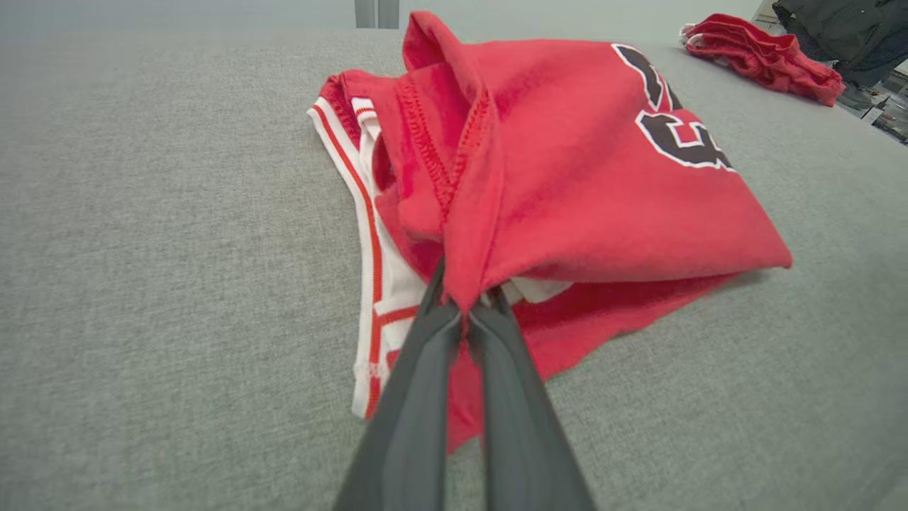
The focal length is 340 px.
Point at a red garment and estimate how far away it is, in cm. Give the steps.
Pixel: (764, 57)
Edges: (756, 80), (770, 36)
Size in the image = sqrt((770 - 756)^2 + (80 - 36)^2) = 46 px
Actual size ≈ 4.7 cm
Distance = focal length * actual size / size in the image = 340 * 4.7 / 46 = 34.7 cm
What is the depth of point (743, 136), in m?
0.275
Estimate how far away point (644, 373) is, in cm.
13.8
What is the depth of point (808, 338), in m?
0.164
